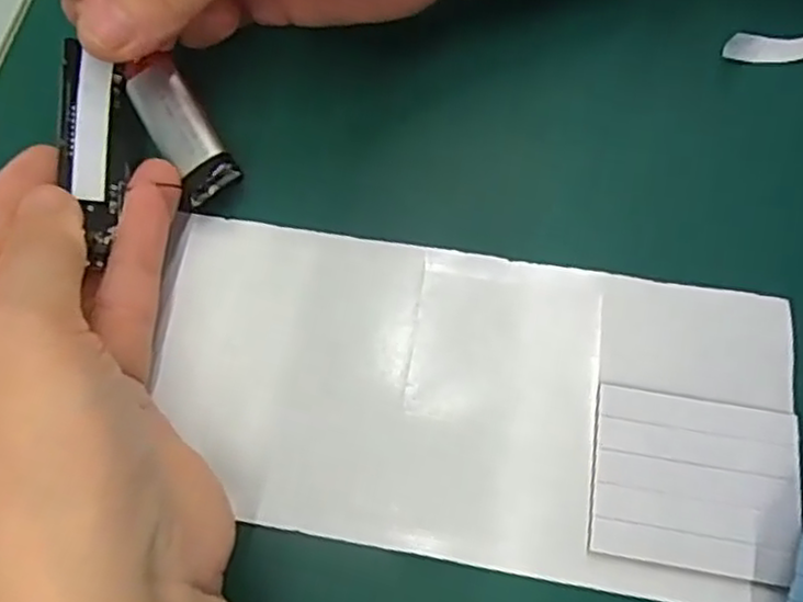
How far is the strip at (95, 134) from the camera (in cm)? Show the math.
Endpoints: (97, 59), (86, 201)
Actual span: about 3.8 cm
Span in pixels = sqrt((97 - 86)^2 + (201 - 59)^2) = 142 px
Focal length: about 750 px
Distance from the camera = focal length * actual span / span in pixels = 750 * 3.8 / 142 = 20.1 cm
